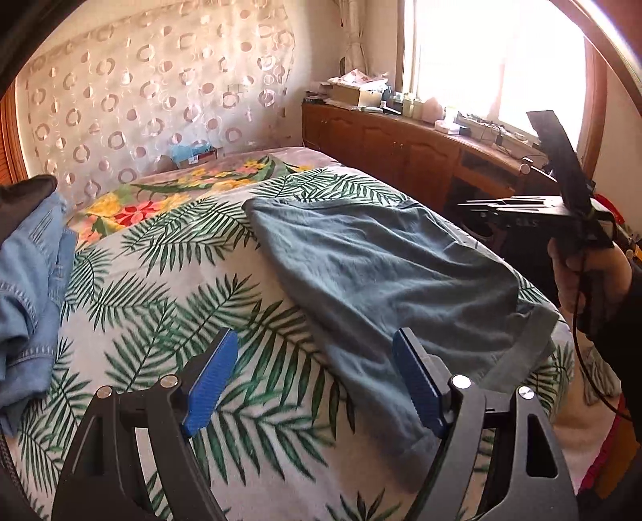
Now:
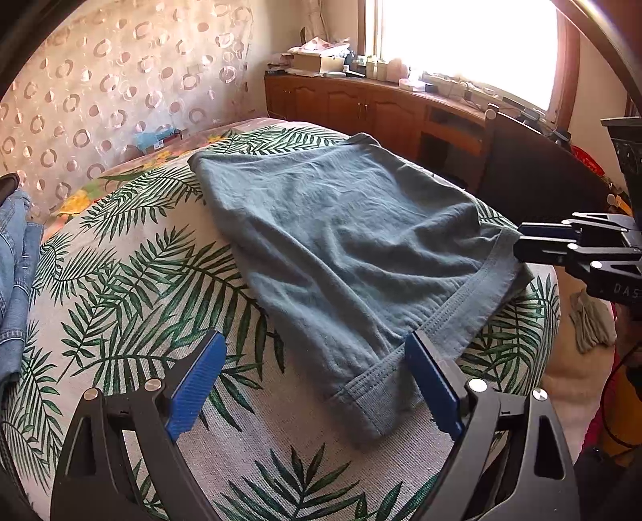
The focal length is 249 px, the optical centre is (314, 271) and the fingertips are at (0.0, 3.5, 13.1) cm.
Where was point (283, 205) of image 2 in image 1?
[346, 274]
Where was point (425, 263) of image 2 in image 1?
[471, 339]
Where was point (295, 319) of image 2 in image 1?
[370, 391]
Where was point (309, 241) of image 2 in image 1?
[375, 315]
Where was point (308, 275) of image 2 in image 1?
[379, 351]
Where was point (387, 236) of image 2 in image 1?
[441, 312]
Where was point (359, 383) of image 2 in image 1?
[422, 444]
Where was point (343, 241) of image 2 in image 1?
[405, 317]
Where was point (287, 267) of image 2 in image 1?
[357, 341]
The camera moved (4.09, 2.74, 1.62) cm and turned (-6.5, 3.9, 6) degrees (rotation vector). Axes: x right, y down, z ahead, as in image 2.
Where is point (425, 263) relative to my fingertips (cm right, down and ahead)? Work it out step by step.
Same point in image 1: (471, 339)
Lens distortion: too large to triangulate
Depth ~ 15.1 cm
Right of the camera ~ 7.2 cm
Down from the camera ~ -0.5 cm
From the fingertips = (right, down, depth) - fingertips = (7.2, -0.5, 15.1) - (0.0, 3.5, 13.1) = (7.2, -4.0, 2.0) cm
Would closing now pinch that exact spot? no
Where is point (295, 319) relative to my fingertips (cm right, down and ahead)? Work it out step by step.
Same point in image 1: (370, 391)
Lens distortion: too large to triangulate
Depth ~ 12.1 cm
Right of the camera = (x - centre x) * depth / focal length = (295 - 314) * 12.1 / 249 = -0.9 cm
Down from the camera = (y - centre y) * depth / focal length = (319 - 271) * 12.1 / 249 = 2.3 cm
From the fingertips = (right, down, depth) - fingertips = (-0.9, 2.3, 12.1) - (0.0, 3.5, 13.1) = (-0.9, -1.2, -1.0) cm
Would closing now pinch that exact spot? maybe
